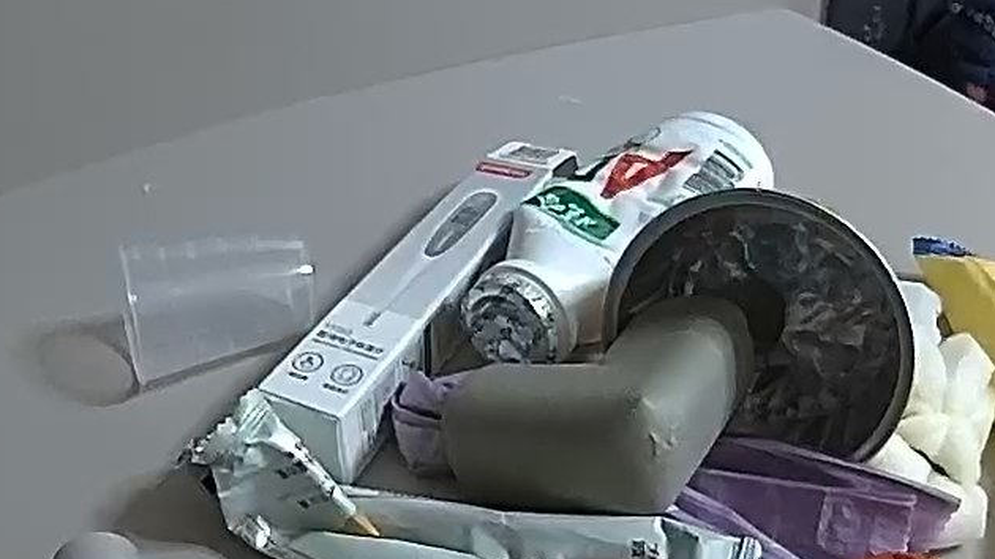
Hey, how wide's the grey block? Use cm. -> 3.8 cm
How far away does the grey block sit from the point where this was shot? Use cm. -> 21.7 cm
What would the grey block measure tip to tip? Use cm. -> 7.8 cm
